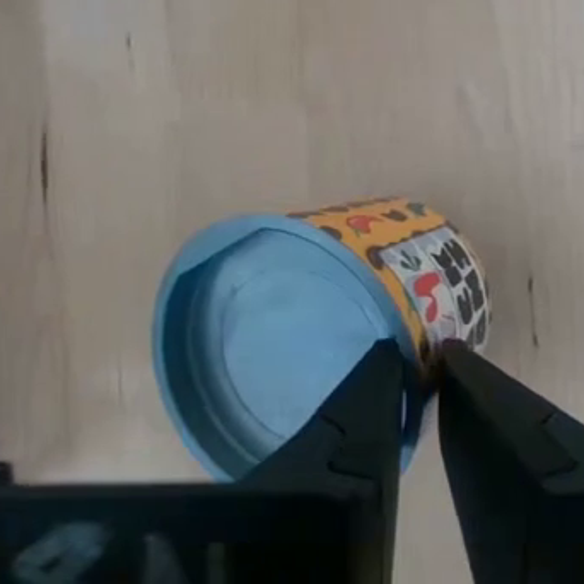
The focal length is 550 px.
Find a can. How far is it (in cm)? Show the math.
Location: (296, 286)
Edge pixels: (155, 348), (489, 327)
Apparent span = √((489 - 155)² + (348 - 327)²) = 335 px
Real span ≈ 7.7 cm
Distance from the camera = focal length × real span / apparent span = 550 × 7.7 / 335 = 12.6 cm
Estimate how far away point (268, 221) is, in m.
0.11
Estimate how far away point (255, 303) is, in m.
0.12
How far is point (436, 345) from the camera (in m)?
0.11
